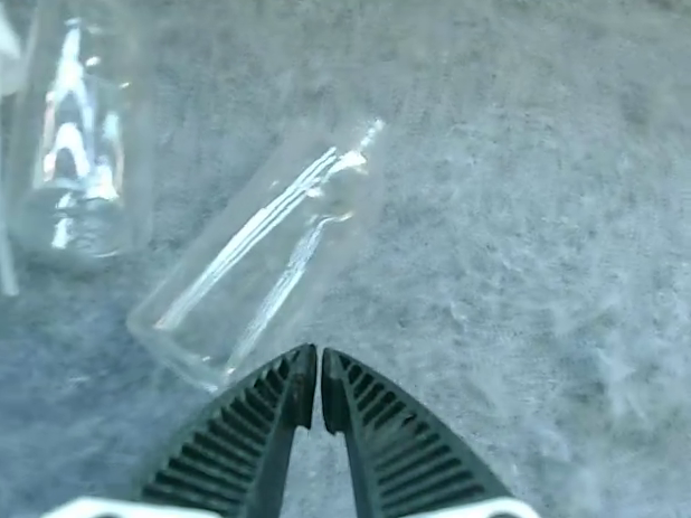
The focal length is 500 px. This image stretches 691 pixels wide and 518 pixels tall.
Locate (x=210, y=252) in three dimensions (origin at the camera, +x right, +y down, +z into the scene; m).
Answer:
(-0.049, -0.002, 0.183)

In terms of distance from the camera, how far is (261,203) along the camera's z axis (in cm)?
19.5

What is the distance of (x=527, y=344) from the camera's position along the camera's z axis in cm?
18.5

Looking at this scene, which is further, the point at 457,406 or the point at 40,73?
the point at 40,73

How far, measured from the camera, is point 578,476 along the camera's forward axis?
0.546 ft

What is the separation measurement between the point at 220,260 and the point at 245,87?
0.274 ft

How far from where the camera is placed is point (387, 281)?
0.618 ft

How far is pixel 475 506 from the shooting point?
76 millimetres

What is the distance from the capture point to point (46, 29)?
21.8cm

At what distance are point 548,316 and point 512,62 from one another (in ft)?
0.452

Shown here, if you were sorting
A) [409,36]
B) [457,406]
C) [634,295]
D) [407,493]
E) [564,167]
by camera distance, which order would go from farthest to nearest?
[409,36]
[564,167]
[634,295]
[457,406]
[407,493]

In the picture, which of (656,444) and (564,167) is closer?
(656,444)

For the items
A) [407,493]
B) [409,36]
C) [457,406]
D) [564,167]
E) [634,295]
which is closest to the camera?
[407,493]

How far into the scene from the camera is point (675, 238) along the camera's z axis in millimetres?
219

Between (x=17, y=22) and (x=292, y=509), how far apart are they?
0.225m

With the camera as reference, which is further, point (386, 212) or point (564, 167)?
point (564, 167)

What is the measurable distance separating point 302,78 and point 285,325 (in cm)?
11.6

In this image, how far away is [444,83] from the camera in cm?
24.1

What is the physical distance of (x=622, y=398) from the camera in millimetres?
181

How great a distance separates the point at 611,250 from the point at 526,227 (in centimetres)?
3.8

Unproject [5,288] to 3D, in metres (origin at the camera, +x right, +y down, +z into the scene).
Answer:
(-0.111, 0.009, 0.167)

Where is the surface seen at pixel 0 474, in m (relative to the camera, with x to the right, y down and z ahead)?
(-0.097, 0.061, 0.143)

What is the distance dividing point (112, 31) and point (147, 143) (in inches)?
2.50
